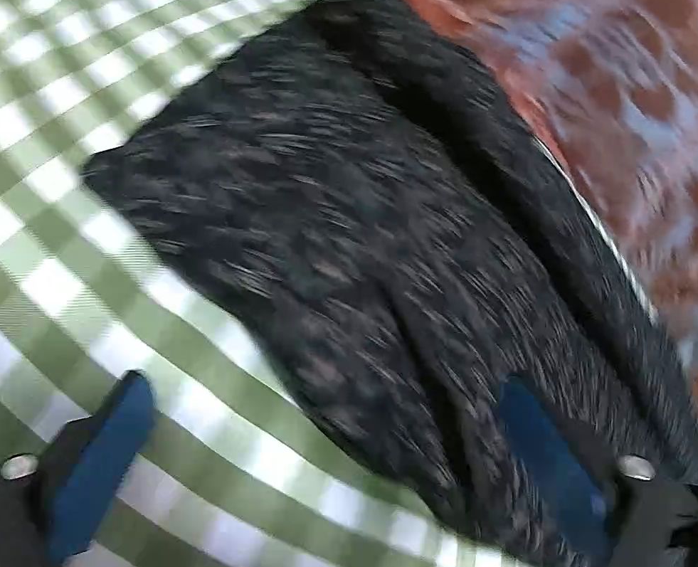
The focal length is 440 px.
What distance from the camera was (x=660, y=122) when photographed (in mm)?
352

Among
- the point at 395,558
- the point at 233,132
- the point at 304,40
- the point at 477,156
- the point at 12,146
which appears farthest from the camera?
the point at 477,156

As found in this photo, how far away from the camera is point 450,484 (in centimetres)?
14.3

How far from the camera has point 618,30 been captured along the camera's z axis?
327 millimetres

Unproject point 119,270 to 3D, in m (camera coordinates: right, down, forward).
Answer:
(-0.066, -0.003, 0.114)

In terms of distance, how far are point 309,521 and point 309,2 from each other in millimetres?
281

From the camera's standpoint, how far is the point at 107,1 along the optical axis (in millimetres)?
144

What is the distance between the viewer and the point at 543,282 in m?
0.242

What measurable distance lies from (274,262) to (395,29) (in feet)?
0.526

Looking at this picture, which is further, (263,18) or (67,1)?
(263,18)

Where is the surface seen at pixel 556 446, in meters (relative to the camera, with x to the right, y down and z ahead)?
(0.046, 0.036, 0.085)

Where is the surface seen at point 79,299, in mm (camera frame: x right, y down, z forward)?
(-73, 5, 104)

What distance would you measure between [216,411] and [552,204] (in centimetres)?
21.6

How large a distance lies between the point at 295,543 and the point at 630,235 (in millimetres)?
538

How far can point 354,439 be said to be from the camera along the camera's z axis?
13.6 cm

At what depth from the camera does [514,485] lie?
14.8 centimetres

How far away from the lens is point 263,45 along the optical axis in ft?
0.609

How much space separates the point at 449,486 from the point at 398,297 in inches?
2.86

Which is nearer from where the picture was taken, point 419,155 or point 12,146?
point 12,146

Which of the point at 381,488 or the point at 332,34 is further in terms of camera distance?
the point at 332,34

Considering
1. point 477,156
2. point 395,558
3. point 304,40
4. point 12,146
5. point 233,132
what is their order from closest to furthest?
1. point 12,146
2. point 395,558
3. point 233,132
4. point 304,40
5. point 477,156

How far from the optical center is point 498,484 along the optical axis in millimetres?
142

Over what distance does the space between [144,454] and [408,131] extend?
193mm
